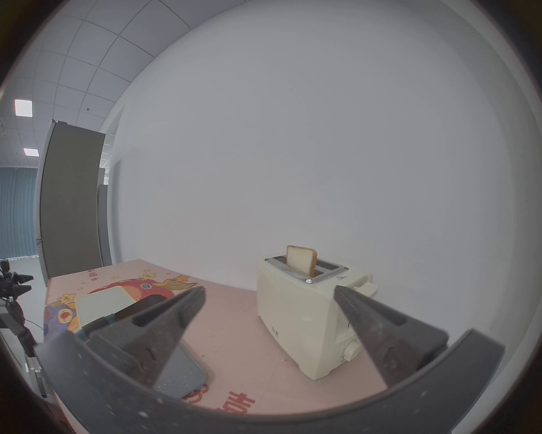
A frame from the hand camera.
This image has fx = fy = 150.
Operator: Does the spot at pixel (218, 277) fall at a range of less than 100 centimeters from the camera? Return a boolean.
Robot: true
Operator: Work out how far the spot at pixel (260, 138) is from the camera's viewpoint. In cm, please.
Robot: 44.1
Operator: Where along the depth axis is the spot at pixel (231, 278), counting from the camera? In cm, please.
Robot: 46.0
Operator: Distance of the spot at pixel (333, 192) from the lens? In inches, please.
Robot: 14.8
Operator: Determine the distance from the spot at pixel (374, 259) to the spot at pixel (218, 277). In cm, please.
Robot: 50.4
